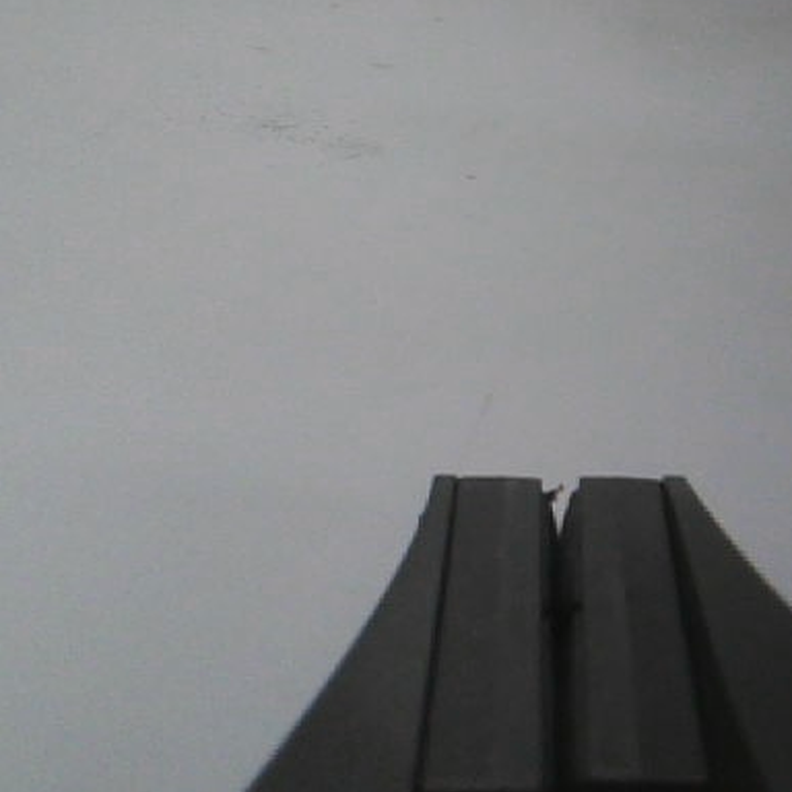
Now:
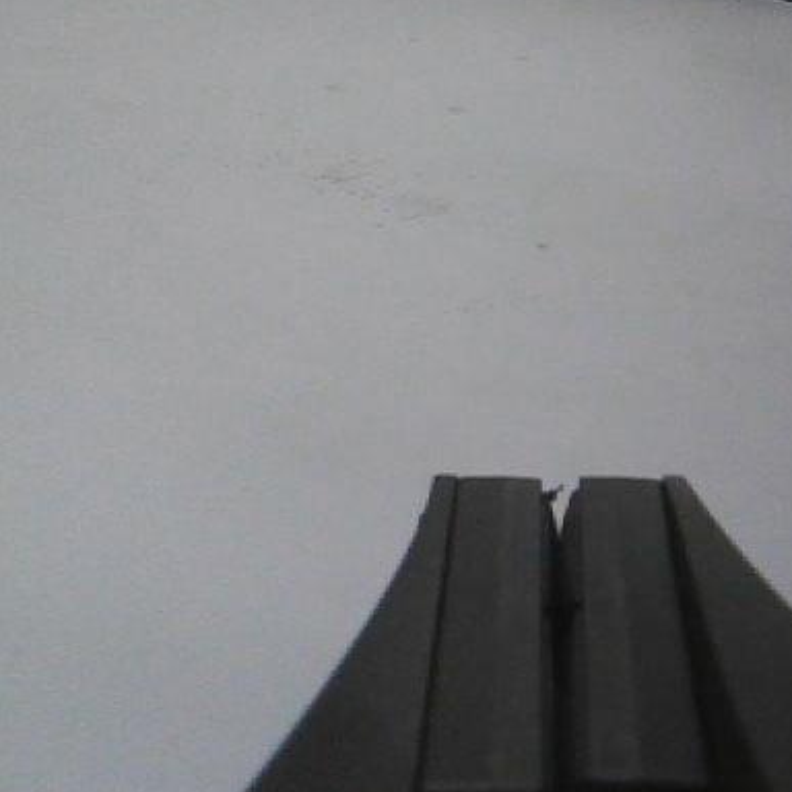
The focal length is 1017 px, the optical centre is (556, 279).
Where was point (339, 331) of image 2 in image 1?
[294, 251]
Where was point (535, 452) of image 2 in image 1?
[478, 337]
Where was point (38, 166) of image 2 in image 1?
out of view
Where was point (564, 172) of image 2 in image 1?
[486, 115]
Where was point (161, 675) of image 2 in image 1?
[174, 514]
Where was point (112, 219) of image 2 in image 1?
[68, 168]
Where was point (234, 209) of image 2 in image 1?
[183, 156]
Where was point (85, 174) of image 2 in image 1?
[36, 130]
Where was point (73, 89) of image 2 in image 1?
[10, 57]
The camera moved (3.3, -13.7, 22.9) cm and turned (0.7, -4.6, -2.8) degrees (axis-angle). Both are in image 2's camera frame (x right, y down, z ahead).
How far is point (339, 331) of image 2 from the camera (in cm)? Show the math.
Same point in image 1: (294, 251)
Lens distortion: small
With the camera's turn undone = (294, 251) rotated by (-0.7, 4.6, 2.8) degrees = (381, 253)
Parallax in y = 253 - 331 = -78 px
Pixels from centre = 253 - 279 = -26 px
Depth = (focal length * move down - pixels from centre * move ahead) / parallax = (1017 * (-13.7) - (-26) * 22.9) / (-78) = (-13932.9 - (-595.4)) / (-78) = -13337.5 / (-78) = 171.0 cm
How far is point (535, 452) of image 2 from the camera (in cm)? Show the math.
Same point in image 1: (478, 337)
Lens distortion: small
With the camera's turn undone = (478, 337) rotated by (-0.7, 4.6, 2.8) degrees = (557, 347)
Parallax in y = 347 - 452 = -105 px
Pixels from centre = 347 - 279 = 68 px
Depth = (focal length * move down - pixels from centre * move ahead) / parallax = (1017 * (-13.7) - 68 * 22.9) / (-105) = (-13932.9 - 1557.2) / (-105) = -15490.1 / (-105) = 147.5 cm
